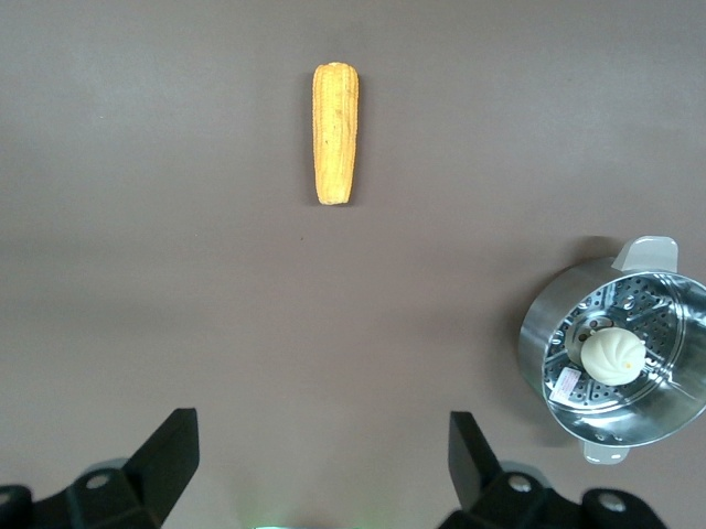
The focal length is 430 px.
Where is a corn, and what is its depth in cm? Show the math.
Pixel: (334, 105)
Endpoints: (335, 62), (335, 203)
Size in the image = 203 − 62 = 141 px
Actual size ≈ 15.3 cm
Depth = focal length × actual size ÷ size in the image = 430 × 15.3 ÷ 141 = 46.7 cm
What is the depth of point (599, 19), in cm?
49.7
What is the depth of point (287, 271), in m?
0.56
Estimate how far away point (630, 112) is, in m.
0.53
